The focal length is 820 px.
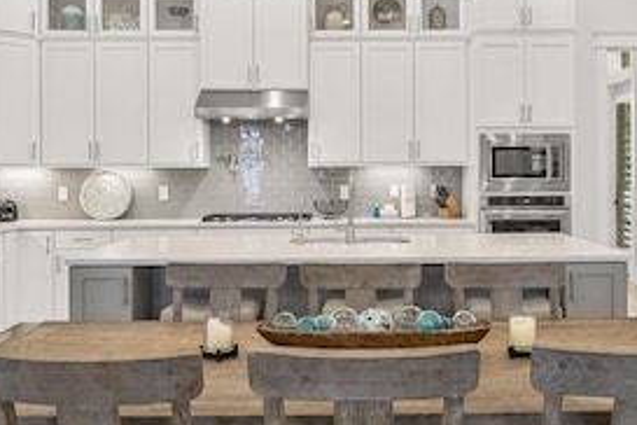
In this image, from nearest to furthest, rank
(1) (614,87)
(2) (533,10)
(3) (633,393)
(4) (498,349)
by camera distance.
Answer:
(3) (633,393) < (4) (498,349) < (2) (533,10) < (1) (614,87)

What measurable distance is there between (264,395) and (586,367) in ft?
2.06

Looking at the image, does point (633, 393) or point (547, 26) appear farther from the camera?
point (547, 26)

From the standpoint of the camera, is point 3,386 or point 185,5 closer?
point 3,386

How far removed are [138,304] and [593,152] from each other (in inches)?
161

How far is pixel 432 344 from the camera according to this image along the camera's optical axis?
7.15ft

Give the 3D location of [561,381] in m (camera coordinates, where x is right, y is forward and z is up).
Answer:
(0.48, 1.60, -0.33)

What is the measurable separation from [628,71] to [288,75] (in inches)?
167

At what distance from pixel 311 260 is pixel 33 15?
377 cm

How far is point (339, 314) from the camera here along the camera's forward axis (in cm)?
238

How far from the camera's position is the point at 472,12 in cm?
599

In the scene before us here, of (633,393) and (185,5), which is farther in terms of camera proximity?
(185,5)

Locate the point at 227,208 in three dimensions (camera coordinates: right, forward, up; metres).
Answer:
(-0.72, 6.59, 0.04)

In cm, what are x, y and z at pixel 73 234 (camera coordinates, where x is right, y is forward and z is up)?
(-178, 611, -15)

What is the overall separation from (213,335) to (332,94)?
404cm

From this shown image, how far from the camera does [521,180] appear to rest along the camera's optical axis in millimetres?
5839

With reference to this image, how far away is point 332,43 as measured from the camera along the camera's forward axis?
6116mm

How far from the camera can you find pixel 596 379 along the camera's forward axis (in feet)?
5.22

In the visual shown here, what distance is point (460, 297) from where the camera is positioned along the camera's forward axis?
3194mm

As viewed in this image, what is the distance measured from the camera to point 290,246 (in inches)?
154

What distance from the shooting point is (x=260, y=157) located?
6573 millimetres

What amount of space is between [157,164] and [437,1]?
8.12 feet

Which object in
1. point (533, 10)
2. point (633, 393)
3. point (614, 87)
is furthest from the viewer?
point (614, 87)
